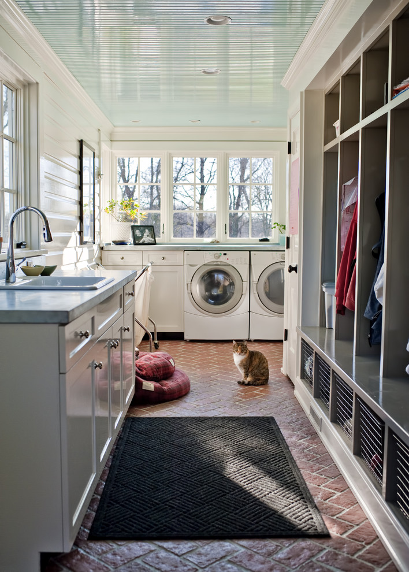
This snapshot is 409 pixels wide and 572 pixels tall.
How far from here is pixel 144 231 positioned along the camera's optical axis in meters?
6.16

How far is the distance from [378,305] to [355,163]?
1.08m

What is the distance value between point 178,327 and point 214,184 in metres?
1.92

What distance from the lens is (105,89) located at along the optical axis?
15.0 feet

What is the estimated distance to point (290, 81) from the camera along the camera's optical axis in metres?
4.05

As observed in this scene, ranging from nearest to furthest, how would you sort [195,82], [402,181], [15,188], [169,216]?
1. [402,181]
2. [15,188]
3. [195,82]
4. [169,216]

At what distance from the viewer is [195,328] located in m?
5.79

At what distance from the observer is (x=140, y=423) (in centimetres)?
323

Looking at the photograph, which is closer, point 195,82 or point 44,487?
point 44,487

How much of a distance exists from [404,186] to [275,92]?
9.11 ft

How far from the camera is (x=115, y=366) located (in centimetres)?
262

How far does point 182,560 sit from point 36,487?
23.6 inches

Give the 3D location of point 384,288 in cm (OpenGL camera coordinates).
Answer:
(81, -1, -231)

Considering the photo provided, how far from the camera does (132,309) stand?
10.9 ft

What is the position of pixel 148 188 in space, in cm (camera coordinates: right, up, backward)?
(-71, 125, -650)

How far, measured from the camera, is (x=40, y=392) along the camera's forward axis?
1.62 meters

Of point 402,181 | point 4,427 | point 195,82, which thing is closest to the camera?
point 4,427

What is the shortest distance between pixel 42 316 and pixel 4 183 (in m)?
2.04

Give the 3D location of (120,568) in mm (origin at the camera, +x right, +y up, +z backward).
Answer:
(-293, -987, -1784)

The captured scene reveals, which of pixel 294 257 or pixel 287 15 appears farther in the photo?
pixel 294 257

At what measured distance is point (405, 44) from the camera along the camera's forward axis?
2262 mm

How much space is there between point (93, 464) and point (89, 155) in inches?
149

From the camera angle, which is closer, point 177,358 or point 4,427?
point 4,427
